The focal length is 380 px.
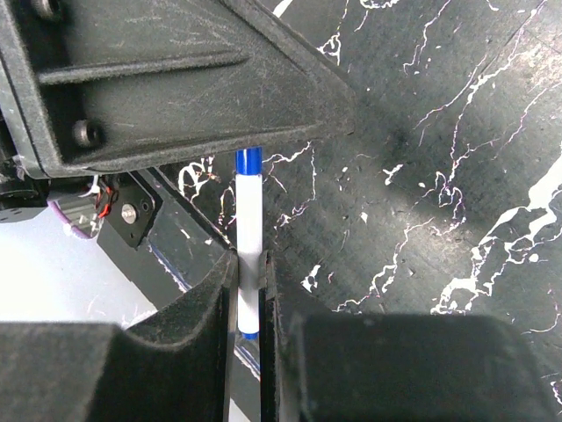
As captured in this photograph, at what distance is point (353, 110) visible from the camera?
4.22 inches

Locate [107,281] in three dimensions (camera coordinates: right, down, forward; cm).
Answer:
(-20.0, 8.1, 43.1)

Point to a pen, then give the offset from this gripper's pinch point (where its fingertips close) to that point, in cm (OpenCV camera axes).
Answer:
(249, 220), offset (0.1, -1.5, -1.5)

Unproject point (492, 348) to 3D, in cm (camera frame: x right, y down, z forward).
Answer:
(1.8, 1.2, 3.3)

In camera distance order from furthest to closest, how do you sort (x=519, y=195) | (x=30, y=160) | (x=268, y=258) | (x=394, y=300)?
1. (x=394, y=300)
2. (x=519, y=195)
3. (x=268, y=258)
4. (x=30, y=160)

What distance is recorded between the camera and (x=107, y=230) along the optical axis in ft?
1.34

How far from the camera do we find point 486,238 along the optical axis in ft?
0.73

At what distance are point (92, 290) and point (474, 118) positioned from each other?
0.44 metres

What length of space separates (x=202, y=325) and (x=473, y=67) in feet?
0.68

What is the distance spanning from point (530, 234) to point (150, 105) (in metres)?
0.21

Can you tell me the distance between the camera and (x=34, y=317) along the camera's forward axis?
55.6 cm

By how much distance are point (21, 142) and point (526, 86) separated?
224 millimetres

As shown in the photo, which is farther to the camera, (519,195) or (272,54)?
(519,195)

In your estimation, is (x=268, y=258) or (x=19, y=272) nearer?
(x=268, y=258)

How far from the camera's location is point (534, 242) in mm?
211

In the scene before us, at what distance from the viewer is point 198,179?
1.066 feet

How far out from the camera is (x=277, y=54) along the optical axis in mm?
99

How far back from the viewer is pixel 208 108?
0.10 meters
